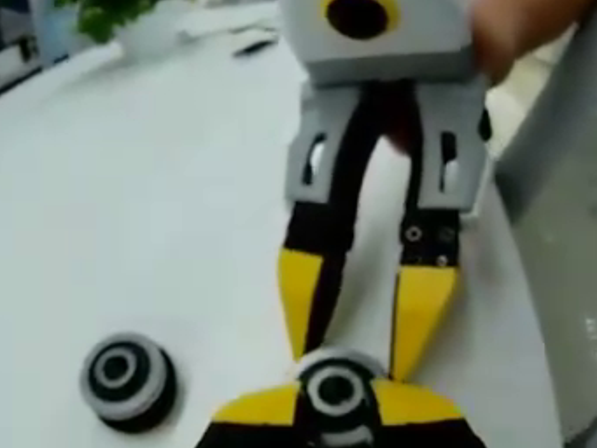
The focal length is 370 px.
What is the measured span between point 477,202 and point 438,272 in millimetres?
31

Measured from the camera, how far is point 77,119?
1.507 feet

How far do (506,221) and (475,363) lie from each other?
0.11m

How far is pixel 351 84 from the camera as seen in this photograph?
0.545ft

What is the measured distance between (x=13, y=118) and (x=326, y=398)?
788 millimetres

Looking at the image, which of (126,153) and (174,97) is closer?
(126,153)

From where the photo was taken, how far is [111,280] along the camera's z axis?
0.666 ft

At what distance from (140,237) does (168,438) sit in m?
0.14

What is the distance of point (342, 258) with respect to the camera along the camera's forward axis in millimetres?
166

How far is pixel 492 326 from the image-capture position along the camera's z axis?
0.16 metres

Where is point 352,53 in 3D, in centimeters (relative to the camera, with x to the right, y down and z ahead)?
(2.2, -7.1, 14.1)

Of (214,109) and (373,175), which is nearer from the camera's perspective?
(373,175)

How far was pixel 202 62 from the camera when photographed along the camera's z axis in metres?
0.62

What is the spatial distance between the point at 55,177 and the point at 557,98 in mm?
454

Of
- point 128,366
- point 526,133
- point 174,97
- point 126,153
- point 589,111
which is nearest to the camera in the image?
point 128,366

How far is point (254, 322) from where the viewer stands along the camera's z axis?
0.17 meters

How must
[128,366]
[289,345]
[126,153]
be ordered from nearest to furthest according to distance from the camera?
1. [128,366]
2. [289,345]
3. [126,153]

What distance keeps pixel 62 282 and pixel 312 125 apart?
0.18 metres

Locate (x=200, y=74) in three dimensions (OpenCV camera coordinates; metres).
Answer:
(-0.161, -0.239, 0.550)

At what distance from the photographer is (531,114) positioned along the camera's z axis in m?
0.24

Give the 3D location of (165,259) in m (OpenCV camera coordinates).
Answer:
(-0.081, 0.022, 0.214)

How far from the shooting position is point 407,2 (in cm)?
11.1
